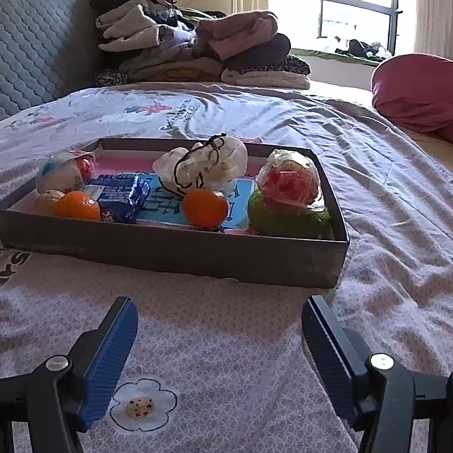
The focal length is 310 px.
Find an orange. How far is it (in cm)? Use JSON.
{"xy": [206, 207], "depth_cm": 24.2}
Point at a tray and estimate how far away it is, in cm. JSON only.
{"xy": [250, 259], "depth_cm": 19.9}
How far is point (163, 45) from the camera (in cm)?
118.6
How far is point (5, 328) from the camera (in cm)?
14.9
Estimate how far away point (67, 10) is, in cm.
98.9
